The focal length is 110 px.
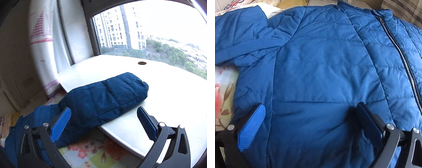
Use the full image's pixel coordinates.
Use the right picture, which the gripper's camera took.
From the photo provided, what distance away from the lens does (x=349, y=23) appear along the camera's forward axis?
187 mm

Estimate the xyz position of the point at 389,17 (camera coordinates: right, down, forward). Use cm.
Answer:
(20.2, -17.6, 21.1)

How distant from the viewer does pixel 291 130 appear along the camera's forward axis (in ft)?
0.305

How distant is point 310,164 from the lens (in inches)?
3.03

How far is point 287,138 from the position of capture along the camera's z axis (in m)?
0.089

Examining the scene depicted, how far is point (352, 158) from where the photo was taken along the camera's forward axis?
7.9 cm

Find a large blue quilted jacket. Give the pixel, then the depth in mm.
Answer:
[320, 67], 132 mm

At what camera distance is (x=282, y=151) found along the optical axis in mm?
82

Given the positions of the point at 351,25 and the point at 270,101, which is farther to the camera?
the point at 351,25

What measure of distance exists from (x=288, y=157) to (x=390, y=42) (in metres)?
0.244

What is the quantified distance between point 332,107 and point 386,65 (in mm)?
108

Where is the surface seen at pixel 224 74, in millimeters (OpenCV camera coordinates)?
(-163, -11, 138)

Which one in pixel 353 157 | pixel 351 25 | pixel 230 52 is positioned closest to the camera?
pixel 353 157

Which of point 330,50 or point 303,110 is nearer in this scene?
point 303,110

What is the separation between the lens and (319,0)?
0.658 m

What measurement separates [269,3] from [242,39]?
63.8cm

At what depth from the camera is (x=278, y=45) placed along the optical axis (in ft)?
0.460

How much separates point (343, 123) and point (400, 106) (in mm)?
81
